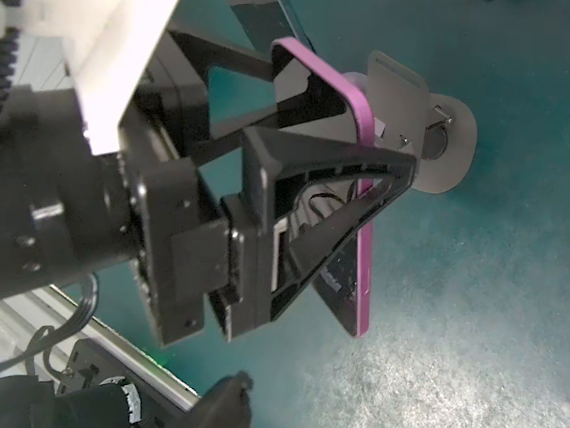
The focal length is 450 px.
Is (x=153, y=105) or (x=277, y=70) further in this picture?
(x=277, y=70)

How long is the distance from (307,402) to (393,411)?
0.278 ft

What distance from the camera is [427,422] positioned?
14.45 inches

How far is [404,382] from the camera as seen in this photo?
38.2 centimetres

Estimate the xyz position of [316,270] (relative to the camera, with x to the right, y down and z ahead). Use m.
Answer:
(0.014, 0.020, 0.184)

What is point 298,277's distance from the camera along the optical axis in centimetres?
17.7

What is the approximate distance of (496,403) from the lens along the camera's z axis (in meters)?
0.332

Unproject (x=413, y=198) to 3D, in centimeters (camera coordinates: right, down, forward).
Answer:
(11.2, -1.2, 38.9)

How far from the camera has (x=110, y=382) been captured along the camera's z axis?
0.582 metres

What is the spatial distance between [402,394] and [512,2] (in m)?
0.327

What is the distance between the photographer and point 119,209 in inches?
6.38

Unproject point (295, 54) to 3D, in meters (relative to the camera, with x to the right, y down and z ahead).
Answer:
(0.005, -0.064, 0.195)

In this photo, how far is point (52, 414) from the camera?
0.486m

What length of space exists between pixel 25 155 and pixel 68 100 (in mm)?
21

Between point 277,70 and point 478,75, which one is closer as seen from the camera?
point 277,70

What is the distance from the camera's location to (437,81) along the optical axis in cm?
38.2

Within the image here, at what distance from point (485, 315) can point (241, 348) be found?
24.7cm

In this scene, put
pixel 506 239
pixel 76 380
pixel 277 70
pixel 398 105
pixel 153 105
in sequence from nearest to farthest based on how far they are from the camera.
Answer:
1. pixel 153 105
2. pixel 277 70
3. pixel 398 105
4. pixel 506 239
5. pixel 76 380

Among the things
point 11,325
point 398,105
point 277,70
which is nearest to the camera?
point 277,70

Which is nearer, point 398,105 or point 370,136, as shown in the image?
point 370,136

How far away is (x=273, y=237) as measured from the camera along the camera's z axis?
0.153m
